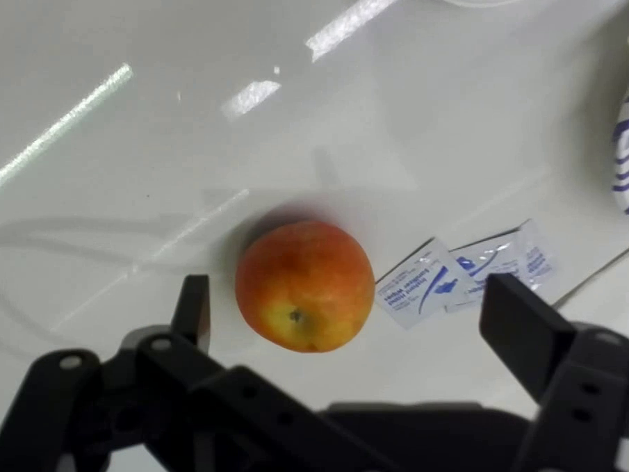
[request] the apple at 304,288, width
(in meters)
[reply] about 0.075 meters
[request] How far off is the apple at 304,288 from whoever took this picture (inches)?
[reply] about 10.2 inches
